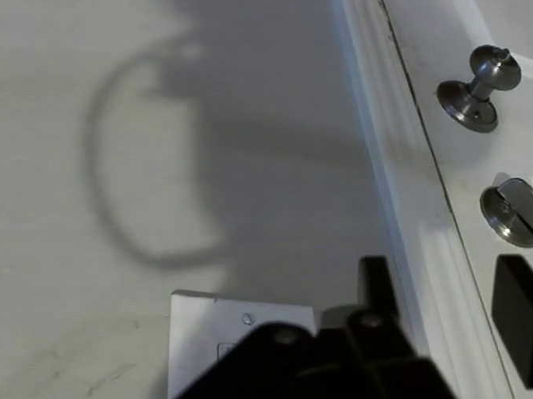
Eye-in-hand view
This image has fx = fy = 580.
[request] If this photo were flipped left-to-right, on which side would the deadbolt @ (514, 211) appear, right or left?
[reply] left
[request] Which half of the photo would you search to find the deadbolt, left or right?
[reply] right
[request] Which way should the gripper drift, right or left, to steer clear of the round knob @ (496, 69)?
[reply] left
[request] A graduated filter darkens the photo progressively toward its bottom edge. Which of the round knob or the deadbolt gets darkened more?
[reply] the deadbolt
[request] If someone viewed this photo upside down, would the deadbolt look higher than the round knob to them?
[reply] yes
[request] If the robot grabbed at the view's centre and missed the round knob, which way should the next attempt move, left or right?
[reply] right
